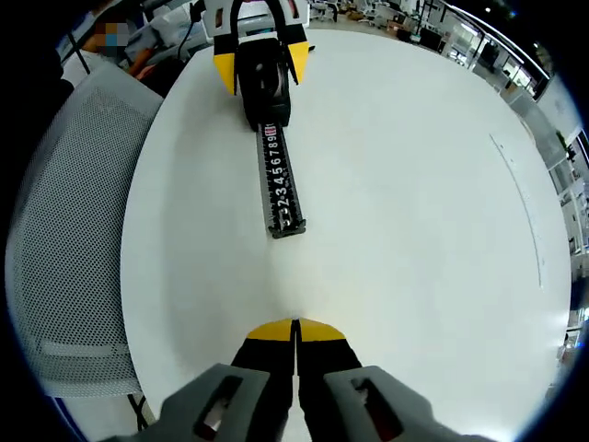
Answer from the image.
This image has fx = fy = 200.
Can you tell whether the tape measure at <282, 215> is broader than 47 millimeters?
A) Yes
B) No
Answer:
B
